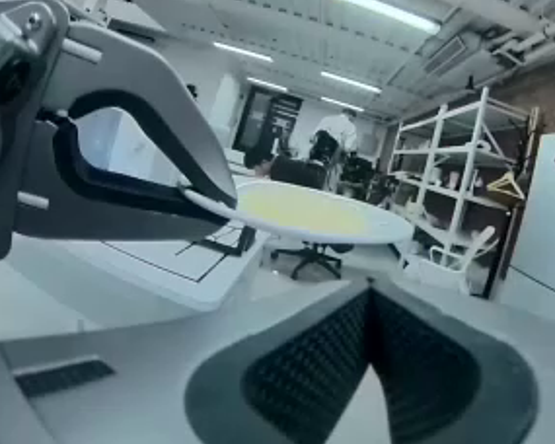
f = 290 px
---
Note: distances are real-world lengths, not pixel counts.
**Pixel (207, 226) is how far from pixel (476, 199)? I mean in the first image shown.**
257 centimeters

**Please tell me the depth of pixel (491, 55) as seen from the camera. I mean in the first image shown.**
214 centimeters

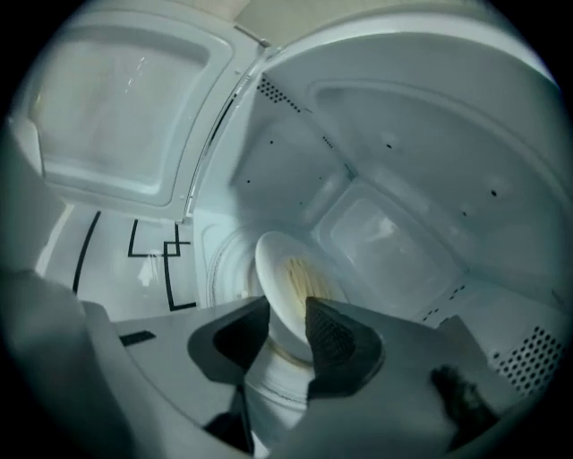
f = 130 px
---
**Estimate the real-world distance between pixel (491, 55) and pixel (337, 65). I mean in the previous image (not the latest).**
267 centimeters

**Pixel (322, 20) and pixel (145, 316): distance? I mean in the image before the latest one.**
423 centimeters

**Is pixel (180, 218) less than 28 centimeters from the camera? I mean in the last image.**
yes

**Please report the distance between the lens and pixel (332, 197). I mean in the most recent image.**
29 centimeters

